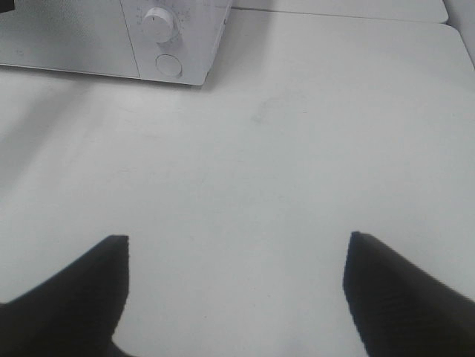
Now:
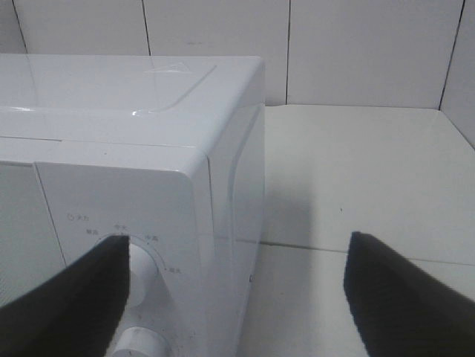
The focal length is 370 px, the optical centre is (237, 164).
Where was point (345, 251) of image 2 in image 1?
[295, 12]
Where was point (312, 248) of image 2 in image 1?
[271, 11]
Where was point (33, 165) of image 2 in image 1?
out of view
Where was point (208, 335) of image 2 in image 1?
[197, 13]
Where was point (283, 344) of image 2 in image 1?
[245, 59]
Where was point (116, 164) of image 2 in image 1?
out of view
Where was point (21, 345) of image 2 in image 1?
on the gripper
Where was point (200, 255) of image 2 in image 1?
out of view
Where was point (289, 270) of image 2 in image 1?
[252, 23]
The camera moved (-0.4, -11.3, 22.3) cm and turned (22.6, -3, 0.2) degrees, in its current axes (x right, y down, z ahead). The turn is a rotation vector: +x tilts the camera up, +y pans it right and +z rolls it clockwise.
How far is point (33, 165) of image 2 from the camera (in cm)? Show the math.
Match in image 1: out of view, so can't triangulate
Depth by eye ≈ 21.3 cm
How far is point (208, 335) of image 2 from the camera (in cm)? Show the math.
Match in image 1: (197, 13)
Lens distortion: small
Without the rotation = (197, 13) rotated by (-22.6, 3, -0.2) degrees = (219, 167)
Parallax in y = 167 − 335 = -168 px
Pixels from centre = 167 − 164 = 3 px
Depth = (focal length × move down − pixels from centre × move ahead) ÷ parallax = (370 × (-11.3) − 3 × 22.3) ÷ (-168) = (-4181 − 66.9) ÷ (-168) = -4247.9 ÷ (-168) = 25.3 cm
